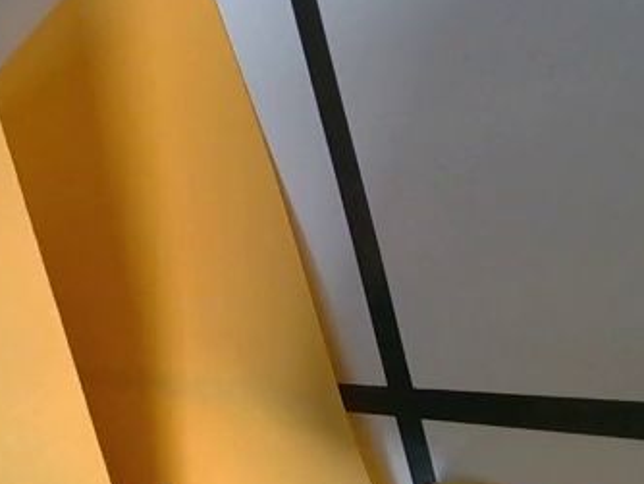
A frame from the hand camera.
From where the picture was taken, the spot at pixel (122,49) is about 113 millimeters away.
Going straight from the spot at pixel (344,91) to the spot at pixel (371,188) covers 11 millimeters.
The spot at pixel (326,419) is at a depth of 102 millimeters.
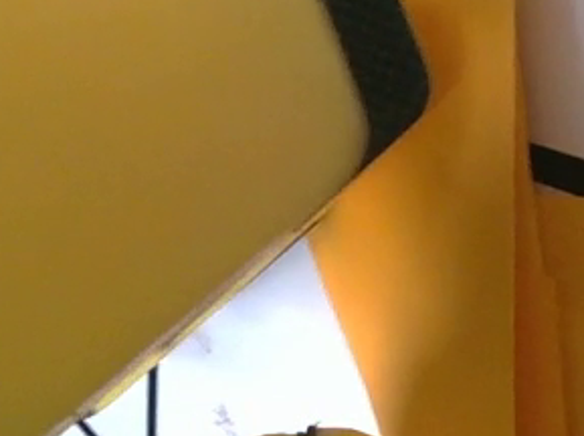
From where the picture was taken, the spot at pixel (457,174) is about 90 millimeters away.
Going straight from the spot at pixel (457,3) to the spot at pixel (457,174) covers 19 millimeters.
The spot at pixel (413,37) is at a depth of 81 millimeters.
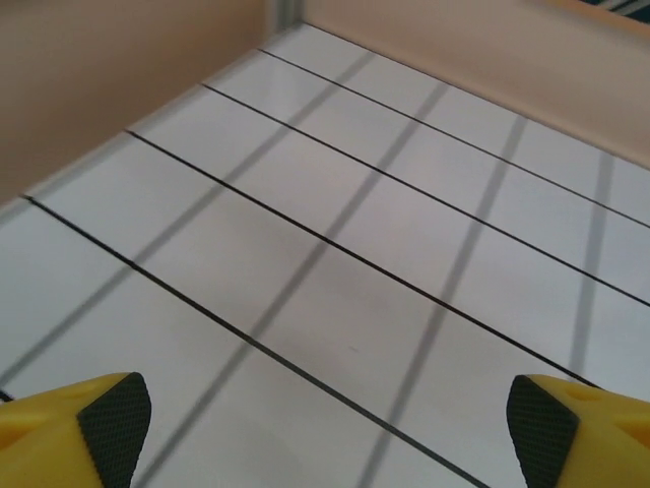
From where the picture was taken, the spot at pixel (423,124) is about 432 millimeters away.
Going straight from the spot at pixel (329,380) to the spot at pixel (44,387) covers 164 millimeters.
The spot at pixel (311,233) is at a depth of 322 millimeters.
